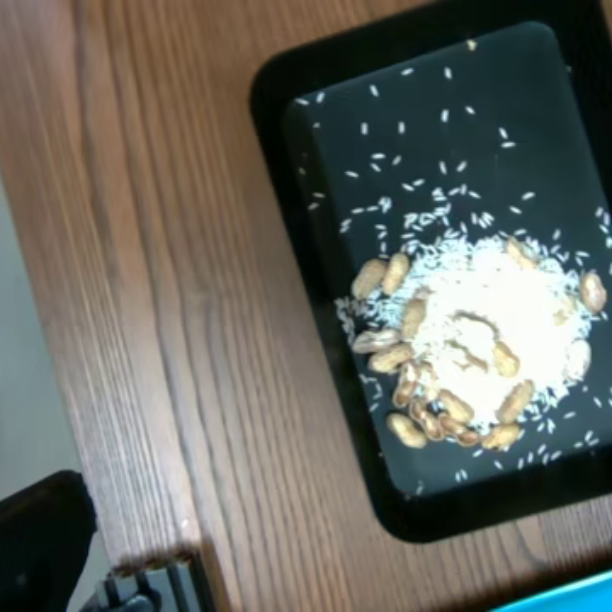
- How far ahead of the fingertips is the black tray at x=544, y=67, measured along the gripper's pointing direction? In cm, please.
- Around 27.6 centimeters forward.
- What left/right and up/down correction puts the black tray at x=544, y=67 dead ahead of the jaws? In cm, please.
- Just 11.0 centimeters to the right and 5.7 centimeters up.
